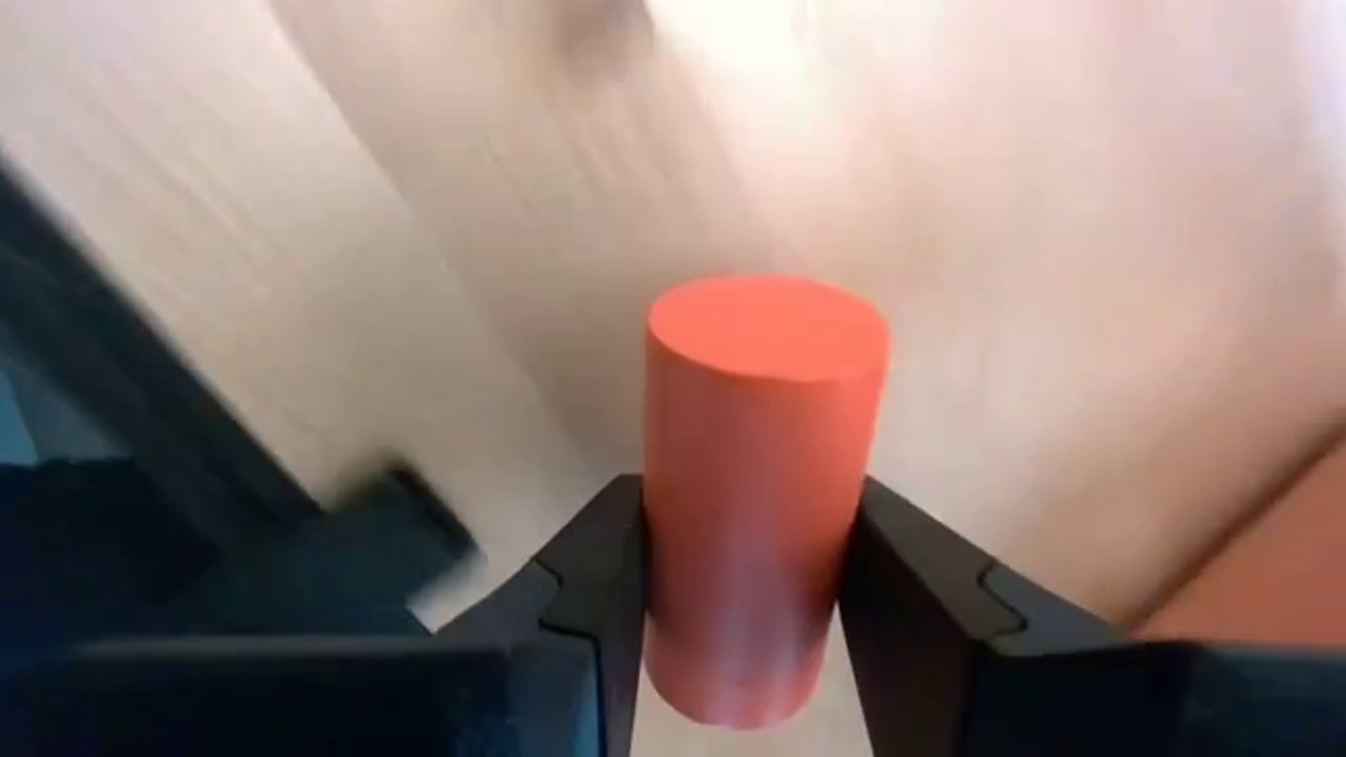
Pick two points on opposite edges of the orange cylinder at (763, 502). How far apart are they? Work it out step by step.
Actual size ≈ 2.6 cm
Opposite edges: (644, 495), (856, 508)
Size in pixels = √((856 - 644)² + (508 - 495)²) = 212 px
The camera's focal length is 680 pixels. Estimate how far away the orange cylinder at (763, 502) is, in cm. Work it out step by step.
Depth = focal length × actual size / size in pixels = 680 × 2.6 / 212 = 8.3 cm
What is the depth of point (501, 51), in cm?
9.7
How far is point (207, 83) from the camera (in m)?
0.094
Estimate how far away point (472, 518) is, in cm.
12.1
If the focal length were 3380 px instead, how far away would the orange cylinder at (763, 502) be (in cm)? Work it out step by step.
Depth = focal length × actual size / size in pixels = 3380 × 2.6 / 212 = 41.5 cm
